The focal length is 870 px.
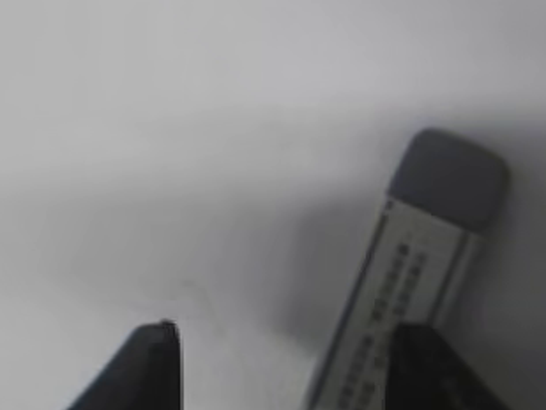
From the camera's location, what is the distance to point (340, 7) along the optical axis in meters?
0.13

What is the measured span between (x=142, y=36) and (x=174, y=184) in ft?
0.08

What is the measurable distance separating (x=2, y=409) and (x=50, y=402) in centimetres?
1.1

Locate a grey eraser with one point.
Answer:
[398, 320]

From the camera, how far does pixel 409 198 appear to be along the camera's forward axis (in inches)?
5.05

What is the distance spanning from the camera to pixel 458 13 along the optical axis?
126mm

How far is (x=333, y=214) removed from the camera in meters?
0.14

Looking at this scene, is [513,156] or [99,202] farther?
[99,202]

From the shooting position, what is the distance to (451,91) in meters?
0.13

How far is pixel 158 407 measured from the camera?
0.10 m

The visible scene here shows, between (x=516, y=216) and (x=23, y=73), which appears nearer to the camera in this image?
(x=516, y=216)

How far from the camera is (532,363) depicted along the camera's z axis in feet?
0.44

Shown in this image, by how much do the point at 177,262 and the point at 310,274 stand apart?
2.4 centimetres

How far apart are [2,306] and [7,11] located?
5.6 cm

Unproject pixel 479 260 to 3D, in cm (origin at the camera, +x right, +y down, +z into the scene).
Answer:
(3.1, 0.8, 13.3)

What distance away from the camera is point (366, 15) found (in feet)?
0.43

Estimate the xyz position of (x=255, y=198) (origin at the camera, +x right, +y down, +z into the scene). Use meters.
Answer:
(-0.003, -0.001, 0.143)
